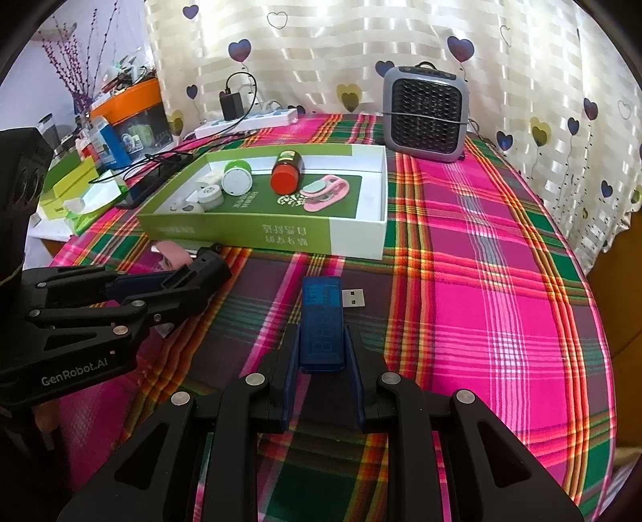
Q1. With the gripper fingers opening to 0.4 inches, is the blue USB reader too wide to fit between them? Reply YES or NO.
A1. YES.

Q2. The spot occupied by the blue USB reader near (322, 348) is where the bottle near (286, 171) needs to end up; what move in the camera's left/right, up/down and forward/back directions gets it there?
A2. Right 1.3 inches, down 5.2 inches, back 4.6 inches.

